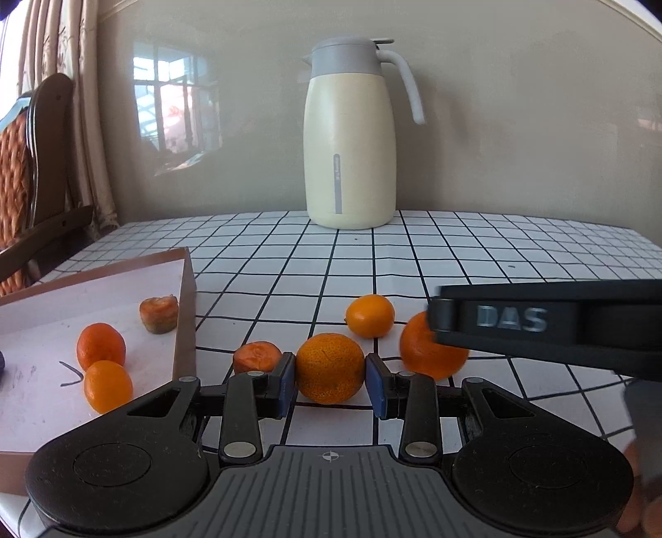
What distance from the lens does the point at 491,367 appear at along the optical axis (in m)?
0.179

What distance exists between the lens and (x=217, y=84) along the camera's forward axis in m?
0.452

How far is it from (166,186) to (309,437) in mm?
599

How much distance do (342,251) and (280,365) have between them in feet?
0.815

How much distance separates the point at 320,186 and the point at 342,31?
0.300 meters

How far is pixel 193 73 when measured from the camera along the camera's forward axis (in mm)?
441

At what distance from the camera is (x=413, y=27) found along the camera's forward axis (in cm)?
37.0

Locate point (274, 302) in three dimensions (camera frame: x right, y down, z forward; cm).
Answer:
(-4.9, 1.4, 26.4)

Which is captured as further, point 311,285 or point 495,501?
point 311,285

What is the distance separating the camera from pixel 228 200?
55.8cm

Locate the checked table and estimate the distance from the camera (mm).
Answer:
[476, 256], 328 mm

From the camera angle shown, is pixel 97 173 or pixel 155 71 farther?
pixel 97 173

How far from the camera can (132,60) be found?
1.375 feet

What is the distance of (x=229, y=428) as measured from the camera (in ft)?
0.224

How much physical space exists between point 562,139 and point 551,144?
0.033 meters

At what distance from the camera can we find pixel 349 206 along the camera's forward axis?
0.395 metres

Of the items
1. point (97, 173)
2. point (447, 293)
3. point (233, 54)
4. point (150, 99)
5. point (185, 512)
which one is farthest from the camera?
point (97, 173)

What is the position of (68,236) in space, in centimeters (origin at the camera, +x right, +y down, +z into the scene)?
(-54.4, -10.5, 46.3)
